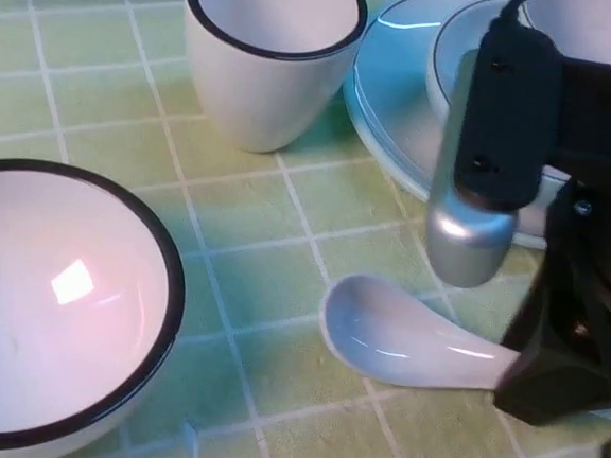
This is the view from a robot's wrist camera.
In this picture, how far from the camera is the stacked plain white tapered cup located at 601,16, in cm? Roughly is fine. Return JSON. -> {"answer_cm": 45}
Depth to the spot at pixel 221,247, please. Use cm. Roughly is fine. Return JSON. -> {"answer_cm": 41}
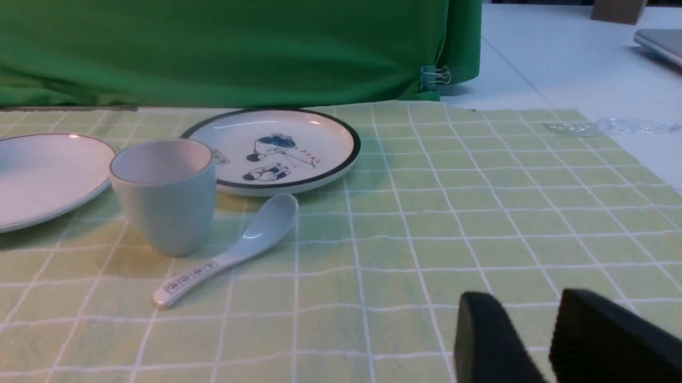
In this picture, how far from the camera is the cup located at 162,194, in cm? Roughly is fine. Return JSON. -> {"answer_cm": 34}
Depth to the white table located at 560,64, please. Use cm. Roughly is fine. Return JSON. -> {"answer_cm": 74}
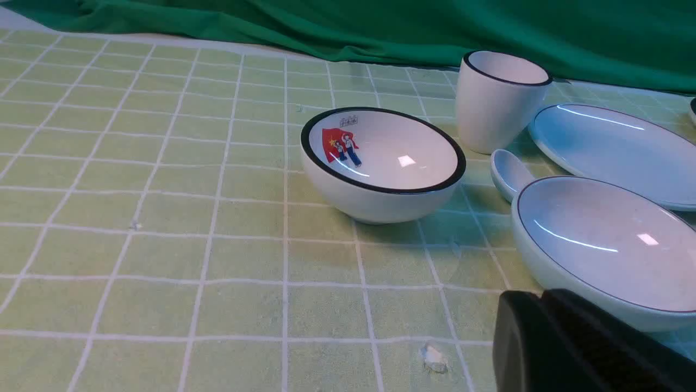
In this picture, how far from the camera is the spot at pixel 679,229, in cm? Roughly is fine. Return JSON. -> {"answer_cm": 32}
Depth to the bowl located at 608,244, please. Use cm. Roughly is fine. Return JSON. -> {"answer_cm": 36}
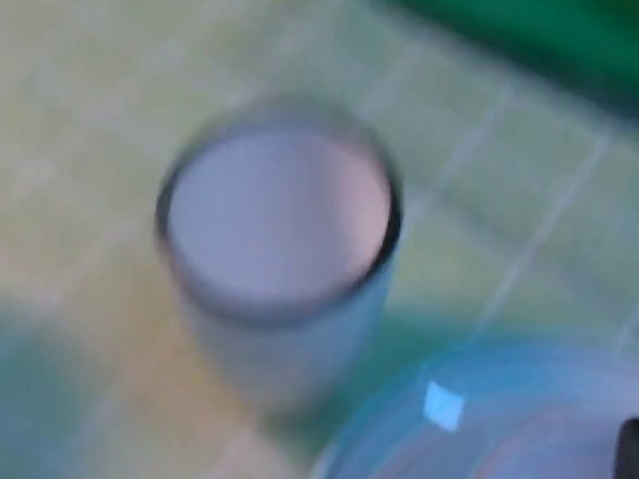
In this picture, how far from the camera is the spot at pixel 241,462, in cm? Roughly is fine. Return JSON. -> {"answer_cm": 31}
Depth to the spot at pixel 320,60, please. Use cm. Roughly is fine. Return JSON. -> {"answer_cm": 39}
